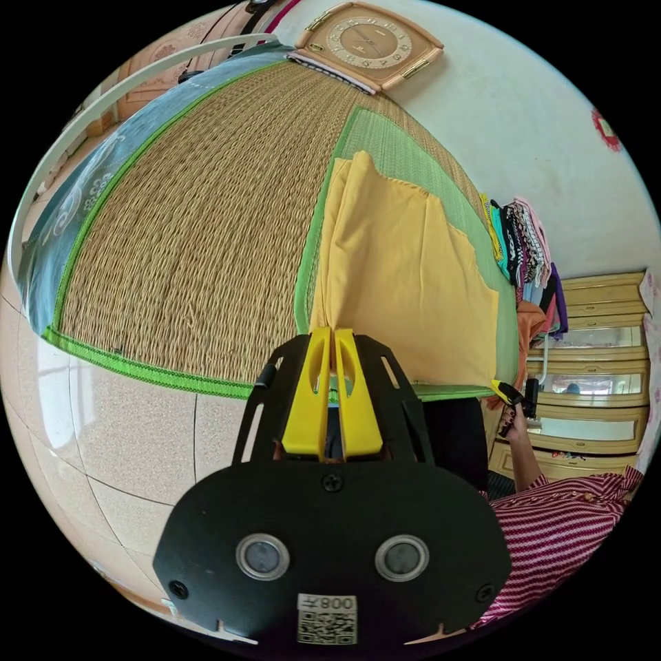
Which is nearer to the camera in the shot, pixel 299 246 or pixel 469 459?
pixel 299 246

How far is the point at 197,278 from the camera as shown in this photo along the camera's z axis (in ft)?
0.66

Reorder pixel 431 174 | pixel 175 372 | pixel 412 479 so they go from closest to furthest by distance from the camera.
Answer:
pixel 412 479
pixel 175 372
pixel 431 174

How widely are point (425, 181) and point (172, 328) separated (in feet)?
2.69

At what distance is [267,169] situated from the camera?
0.25 meters

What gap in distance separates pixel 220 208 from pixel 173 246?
8.7 cm

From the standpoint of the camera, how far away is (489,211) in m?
0.90

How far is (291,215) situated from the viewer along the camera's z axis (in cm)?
27.1

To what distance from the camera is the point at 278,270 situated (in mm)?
260

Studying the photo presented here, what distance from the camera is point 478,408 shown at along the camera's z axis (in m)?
0.56

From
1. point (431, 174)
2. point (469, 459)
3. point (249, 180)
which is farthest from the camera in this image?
point (431, 174)

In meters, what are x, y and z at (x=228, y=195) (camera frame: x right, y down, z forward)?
(-0.157, -0.209, 0.216)

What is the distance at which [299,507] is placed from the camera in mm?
41

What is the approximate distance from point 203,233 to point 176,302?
98mm

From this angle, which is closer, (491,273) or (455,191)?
(455,191)

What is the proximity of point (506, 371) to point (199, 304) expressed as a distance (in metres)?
1.47

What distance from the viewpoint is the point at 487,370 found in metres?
0.63

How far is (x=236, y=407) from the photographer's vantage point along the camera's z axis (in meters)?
0.89

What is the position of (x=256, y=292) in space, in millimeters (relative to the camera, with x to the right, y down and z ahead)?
(-104, -57, 243)

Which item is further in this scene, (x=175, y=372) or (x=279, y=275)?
(x=279, y=275)

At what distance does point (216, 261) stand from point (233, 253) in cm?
2.5

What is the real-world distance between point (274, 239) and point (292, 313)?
0.12m

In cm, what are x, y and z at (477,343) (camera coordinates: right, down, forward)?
(50.5, 2.9, 57.3)
